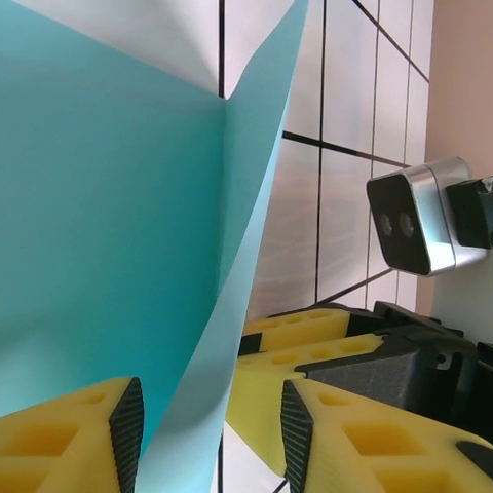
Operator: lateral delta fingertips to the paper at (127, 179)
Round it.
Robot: Left: 3 cm
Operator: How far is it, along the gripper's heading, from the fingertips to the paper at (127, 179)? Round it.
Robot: 6 cm
